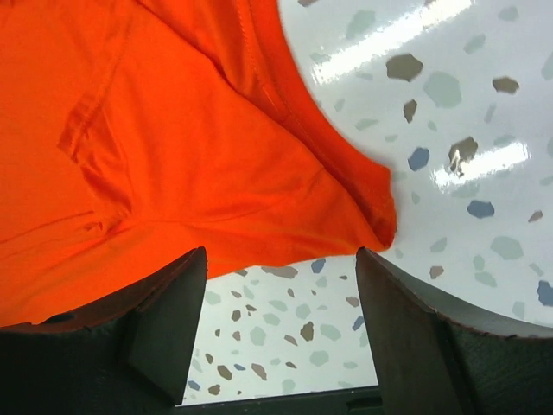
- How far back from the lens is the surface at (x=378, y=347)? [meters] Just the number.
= 0.116
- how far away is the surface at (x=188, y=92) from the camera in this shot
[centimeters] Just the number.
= 25.3
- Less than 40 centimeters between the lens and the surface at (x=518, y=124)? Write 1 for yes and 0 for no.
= 1
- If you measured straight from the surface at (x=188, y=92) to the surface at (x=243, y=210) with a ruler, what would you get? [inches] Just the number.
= 3.8
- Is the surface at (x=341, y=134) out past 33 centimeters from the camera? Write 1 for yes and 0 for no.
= 0
